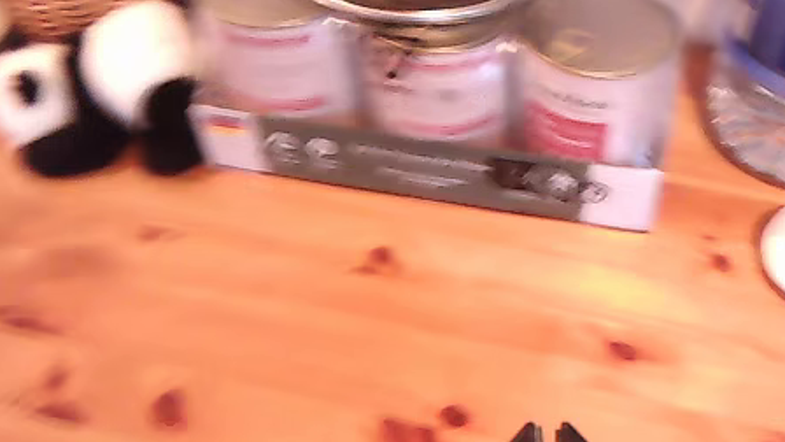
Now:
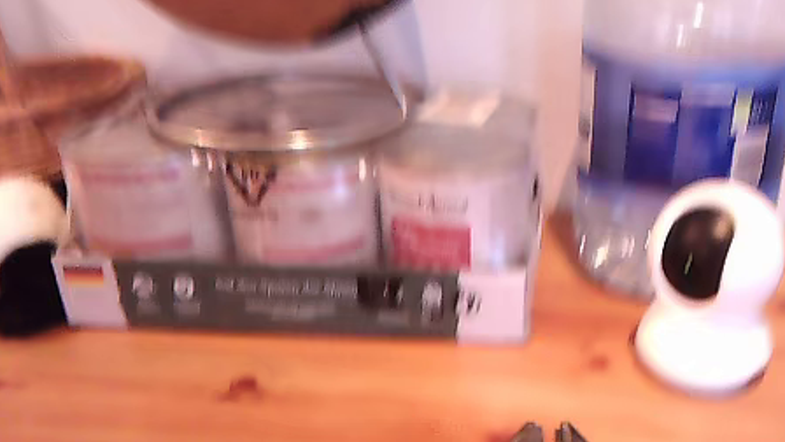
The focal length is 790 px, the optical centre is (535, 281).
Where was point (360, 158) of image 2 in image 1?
[498, 33]
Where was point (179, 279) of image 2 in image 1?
[318, 141]
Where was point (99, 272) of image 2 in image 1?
[240, 124]
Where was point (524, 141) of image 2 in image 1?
[673, 7]
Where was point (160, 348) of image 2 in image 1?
[299, 202]
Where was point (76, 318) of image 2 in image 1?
[218, 159]
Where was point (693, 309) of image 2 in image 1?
out of view
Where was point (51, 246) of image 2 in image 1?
[188, 84]
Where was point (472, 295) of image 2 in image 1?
[600, 186]
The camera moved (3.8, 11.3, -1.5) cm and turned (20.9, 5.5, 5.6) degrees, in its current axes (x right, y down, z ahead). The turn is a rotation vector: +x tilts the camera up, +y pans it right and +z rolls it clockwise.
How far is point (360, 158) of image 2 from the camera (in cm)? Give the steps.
Match in image 1: (498, 33)
Lens distortion: small
Corrected for the turn = (498, 33) rotated by (-20.9, -5.5, -5.6) degrees = (415, 336)
Parallax in y = 336 − 158 = 178 px
Pixels from centre = 336 − 281 = 55 px
Depth = (focal length × move down − pixels from centre × move ahead) ÷ parallax = (790 × 11.3 − 55 × (-1.5)) ÷ 178 = (8927 − (-82.5)) ÷ 178 = 9009.5 ÷ 178 = 50.6 cm
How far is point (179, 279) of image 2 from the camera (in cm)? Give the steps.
Match in image 1: (318, 141)
Lens distortion: small
Corrected for the turn = (318, 141) rotated by (-20.9, -5.5, -5.6) degrees = (233, 459)
Parallax in y = 459 − 279 = 180 px
Pixels from centre = 459 − 281 = 178 px
Depth = (focal length × move down − pixels from centre × move ahead) ÷ parallax = (790 × 11.3 − 178 × (-1.5)) ÷ 180 = (8927 − (-267)) ÷ 180 = 9194 ÷ 180 = 51.1 cm
